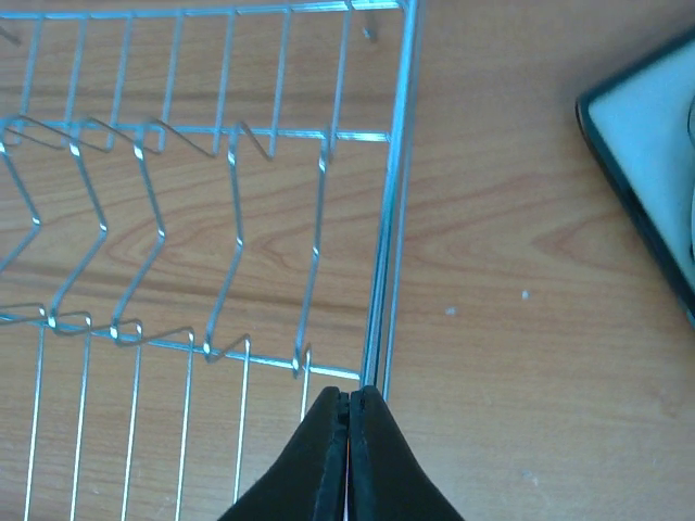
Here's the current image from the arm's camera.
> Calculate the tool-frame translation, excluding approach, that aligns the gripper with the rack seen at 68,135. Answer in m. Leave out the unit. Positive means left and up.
[0.175, 0.021]
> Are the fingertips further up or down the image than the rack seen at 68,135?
down
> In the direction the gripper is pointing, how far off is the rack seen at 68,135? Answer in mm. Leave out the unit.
192
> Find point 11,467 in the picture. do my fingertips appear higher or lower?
higher
